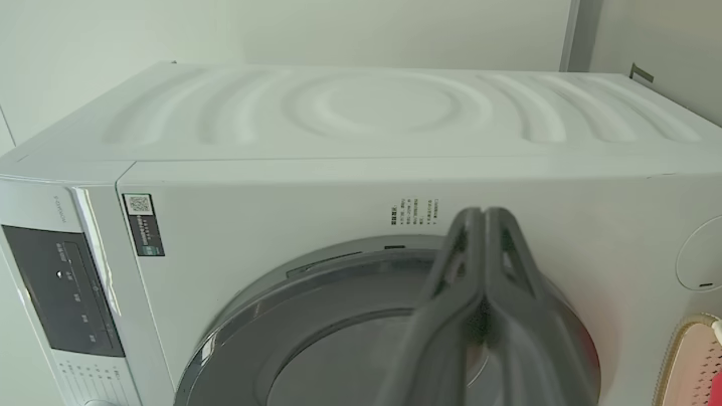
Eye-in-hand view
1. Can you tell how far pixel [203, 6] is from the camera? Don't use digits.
seventy-five centimetres
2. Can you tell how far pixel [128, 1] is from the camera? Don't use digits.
seventy-six centimetres
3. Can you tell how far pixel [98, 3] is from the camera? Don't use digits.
seventy-seven centimetres
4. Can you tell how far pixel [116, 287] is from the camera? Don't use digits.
thirty-nine centimetres
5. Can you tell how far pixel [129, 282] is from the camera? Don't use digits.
thirty-nine centimetres
